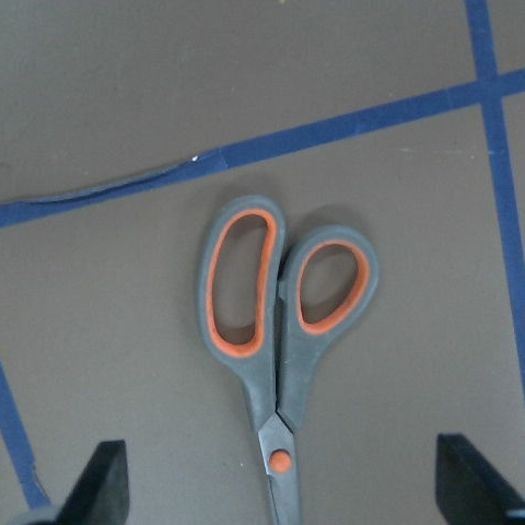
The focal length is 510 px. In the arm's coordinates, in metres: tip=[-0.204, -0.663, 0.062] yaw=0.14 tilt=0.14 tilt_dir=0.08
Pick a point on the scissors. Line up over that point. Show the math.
Scissors: pixel (276, 377)
Spot straight below the gripper: (250, 383)
Error right in the image ~ 0.012 m
Error up in the image ~ 0.000 m
Image right, in the arm's axes = (cos(yaw), sin(yaw)) = (cos(0.14), sin(0.14)) = (0.990, 0.140)
Image up, in the arm's axes = (-sin(yaw), cos(yaw)) = (-0.140, 0.990)
Move = error right * image right + error up * image up = 0.012 * (0.990, 0.140) + 0.000 * (-0.140, 0.990) = (0.012, 0.002) m
Goal = tip + move = (-0.204, -0.663) + (0.012, 0.002) = (-0.192, -0.661) m
Length of the move = sqrt(0.012**2 + 0.002**2) = 0.012 m
Lined up before moving (within 0.02 m)? 0.012 < 0.02, so yes
